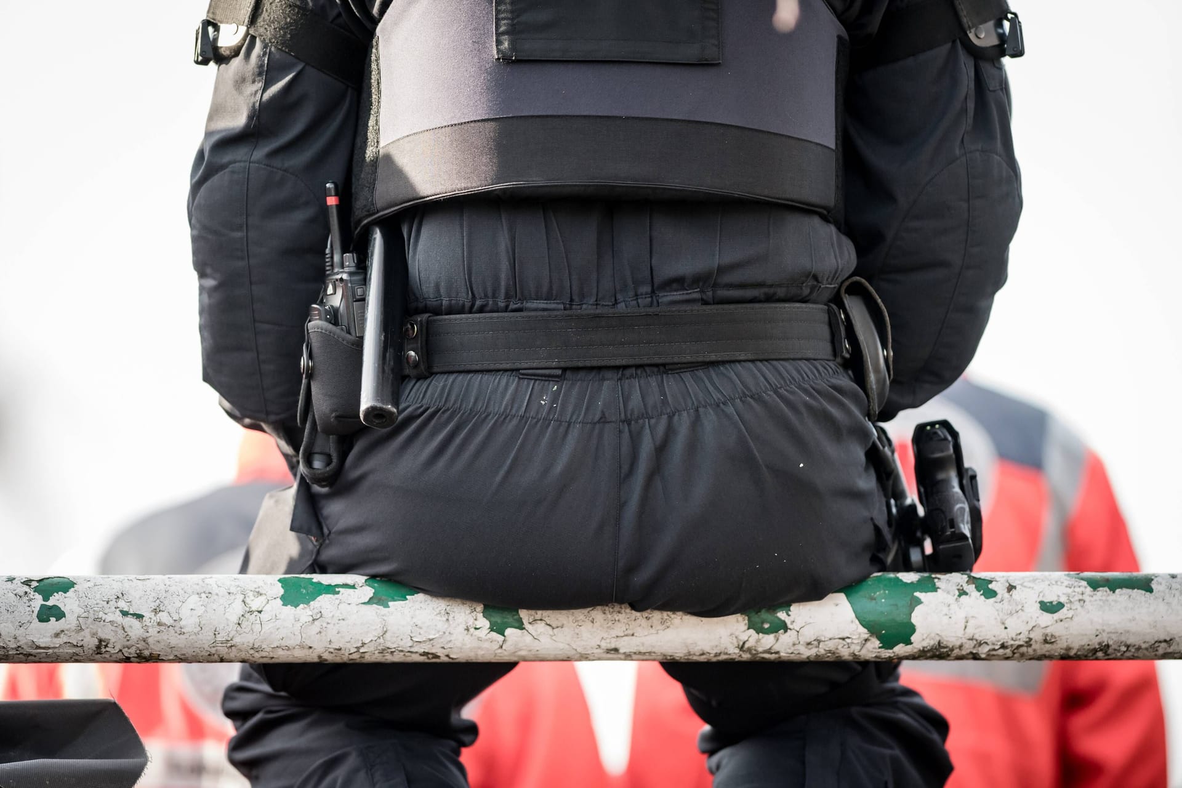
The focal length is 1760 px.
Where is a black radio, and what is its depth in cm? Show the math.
Position in the image: (340, 277)
Edge pixels: (331, 181), (346, 332)
Span in pixels = sqrt((346 - 331)^2 + (332 - 181)^2) = 152 px
True span ≈ 12.5 cm
Distance from the camera = focal length * true span / span in pixels = 1760 * 12.5 / 152 = 144.7 cm
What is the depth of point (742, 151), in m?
1.37
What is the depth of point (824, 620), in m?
1.39
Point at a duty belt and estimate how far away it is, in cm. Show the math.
Position in the image: (661, 338)
Edge pixels: (402, 341), (888, 335)
Span in pixels = sqrt((888 - 402)^2 + (341 - 335)^2) = 486 px
True span ≈ 37.8 cm
Distance from the camera = focal length * true span / span in pixels = 1760 * 37.8 / 486 = 136.9 cm
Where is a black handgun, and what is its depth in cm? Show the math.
Position in the image: (939, 503)
Edge pixels: (936, 422), (940, 570)
Span in pixels = sqrt((940 - 936)^2 + (570 - 422)^2) = 148 px
True span ≈ 13.2 cm
Distance from the camera = focal length * true span / span in pixels = 1760 * 13.2 / 148 = 157.0 cm
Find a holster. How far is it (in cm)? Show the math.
Position in the image: (327, 399)
Edge pixels: (322, 486), (333, 325)
Span in pixels = sqrt((333 - 322)^2 + (486 - 325)^2) = 161 px
True span ≈ 13.0 cm
Distance from the camera = focal length * true span / span in pixels = 1760 * 13.0 / 161 = 142.1 cm
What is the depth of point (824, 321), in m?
1.44
